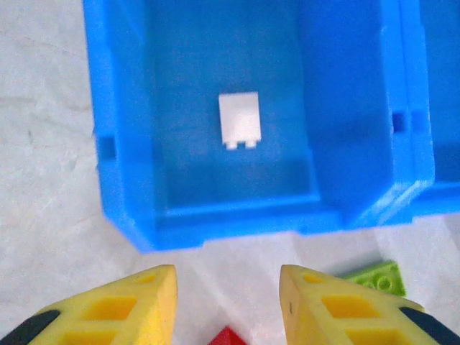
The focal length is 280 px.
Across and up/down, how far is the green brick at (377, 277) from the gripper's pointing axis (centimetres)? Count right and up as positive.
[13.2, -11.6]
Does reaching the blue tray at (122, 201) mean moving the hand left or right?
left
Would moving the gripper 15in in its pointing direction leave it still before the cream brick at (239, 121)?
Nope.
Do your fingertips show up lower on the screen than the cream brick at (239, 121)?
Yep.
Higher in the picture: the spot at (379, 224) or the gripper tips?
The spot at (379, 224).
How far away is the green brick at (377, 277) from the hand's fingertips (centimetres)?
20.8
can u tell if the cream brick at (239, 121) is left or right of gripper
right
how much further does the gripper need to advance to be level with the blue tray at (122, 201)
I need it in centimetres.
4.3
